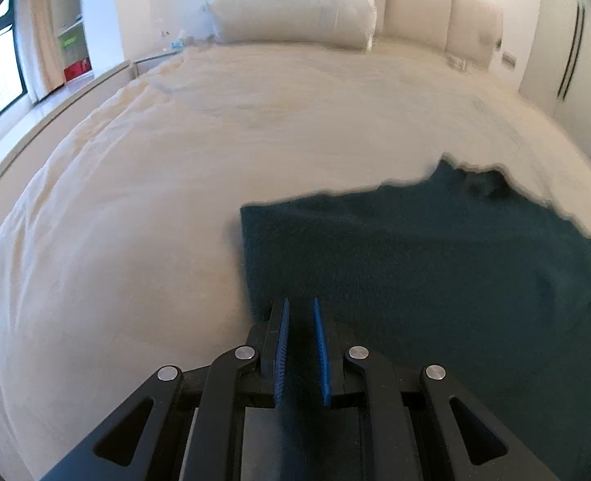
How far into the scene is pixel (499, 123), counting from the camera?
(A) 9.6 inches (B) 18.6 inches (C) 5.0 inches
B

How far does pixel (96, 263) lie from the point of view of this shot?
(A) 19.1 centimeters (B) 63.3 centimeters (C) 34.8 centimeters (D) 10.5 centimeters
A

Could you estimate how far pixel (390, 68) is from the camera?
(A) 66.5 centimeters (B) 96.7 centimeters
A

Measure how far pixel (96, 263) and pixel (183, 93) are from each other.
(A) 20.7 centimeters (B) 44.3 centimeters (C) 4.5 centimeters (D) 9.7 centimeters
B

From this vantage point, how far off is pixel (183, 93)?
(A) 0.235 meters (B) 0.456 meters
B

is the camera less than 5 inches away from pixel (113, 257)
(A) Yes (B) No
B

